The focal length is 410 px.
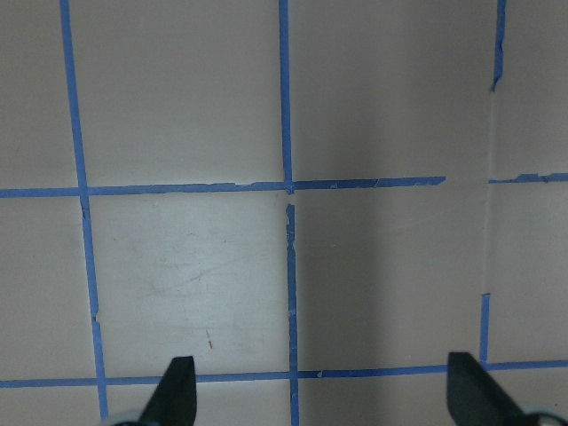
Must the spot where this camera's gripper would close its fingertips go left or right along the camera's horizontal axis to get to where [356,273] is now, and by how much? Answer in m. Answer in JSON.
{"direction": "right", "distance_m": 0.073}

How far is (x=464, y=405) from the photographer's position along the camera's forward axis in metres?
0.13

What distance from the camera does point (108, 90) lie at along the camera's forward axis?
0.47m

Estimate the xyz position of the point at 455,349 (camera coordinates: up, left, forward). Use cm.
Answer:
(-17.0, -21.4, 52.0)

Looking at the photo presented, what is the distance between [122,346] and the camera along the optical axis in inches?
20.05

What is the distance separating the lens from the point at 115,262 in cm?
49.5

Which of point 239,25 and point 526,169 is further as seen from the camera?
point 526,169

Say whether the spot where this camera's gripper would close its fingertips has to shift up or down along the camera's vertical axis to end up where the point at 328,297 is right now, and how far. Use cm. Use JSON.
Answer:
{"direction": "down", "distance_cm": 4.5}

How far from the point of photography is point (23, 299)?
498mm

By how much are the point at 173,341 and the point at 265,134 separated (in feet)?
0.91

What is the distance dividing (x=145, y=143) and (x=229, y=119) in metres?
0.10

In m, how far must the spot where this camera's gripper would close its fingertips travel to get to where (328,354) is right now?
0.38

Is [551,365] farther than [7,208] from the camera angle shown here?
Yes

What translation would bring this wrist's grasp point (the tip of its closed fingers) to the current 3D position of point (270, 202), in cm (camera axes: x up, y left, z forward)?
(7.2, 3.2, 32.9)

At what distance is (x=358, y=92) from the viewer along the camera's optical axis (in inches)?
18.64

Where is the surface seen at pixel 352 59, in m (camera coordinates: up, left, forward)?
(0.177, -0.075, 0.468)

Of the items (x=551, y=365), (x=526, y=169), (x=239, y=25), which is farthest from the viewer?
(x=551, y=365)

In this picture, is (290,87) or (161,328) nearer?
(290,87)

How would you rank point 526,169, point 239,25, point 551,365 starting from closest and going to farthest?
1. point 239,25
2. point 526,169
3. point 551,365

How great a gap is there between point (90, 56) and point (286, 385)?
455mm

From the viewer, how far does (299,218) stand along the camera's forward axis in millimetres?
492

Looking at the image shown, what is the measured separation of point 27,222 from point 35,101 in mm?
140

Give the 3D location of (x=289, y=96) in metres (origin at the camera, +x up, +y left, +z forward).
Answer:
(0.136, -0.004, 0.473)

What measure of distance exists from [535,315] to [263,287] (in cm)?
34.4

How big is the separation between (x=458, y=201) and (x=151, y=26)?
0.41 meters

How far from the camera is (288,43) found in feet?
1.52

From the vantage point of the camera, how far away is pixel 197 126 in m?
0.47
